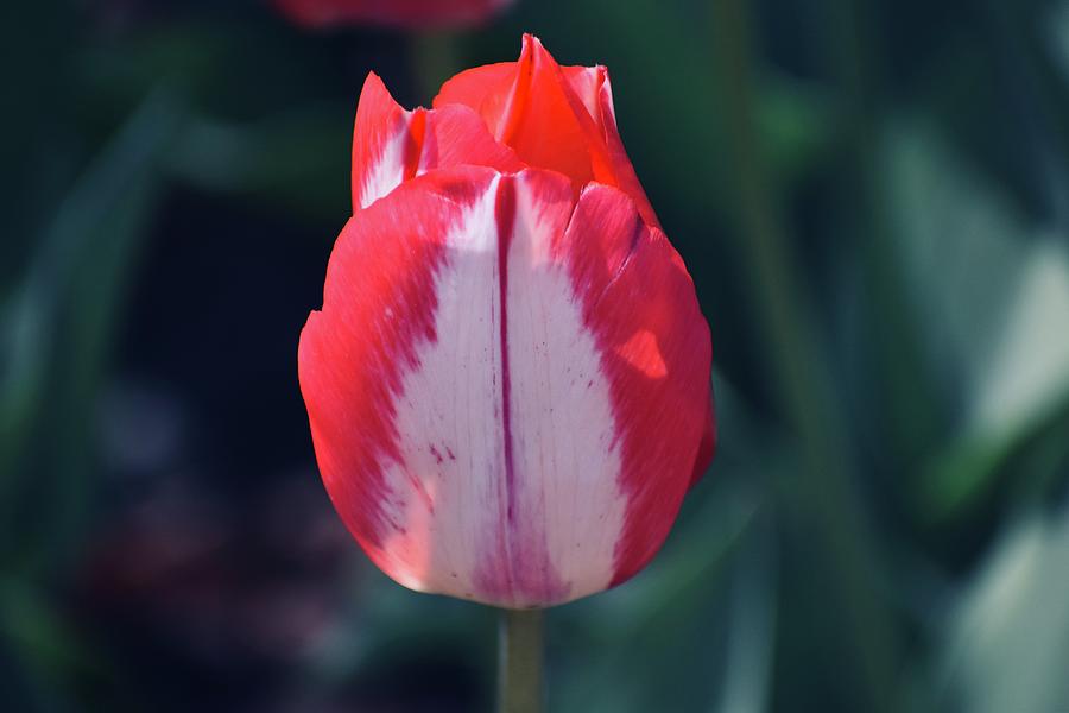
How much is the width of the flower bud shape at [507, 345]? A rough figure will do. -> About 5cm across.
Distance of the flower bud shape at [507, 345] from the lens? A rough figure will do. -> I'd estimate 25cm.
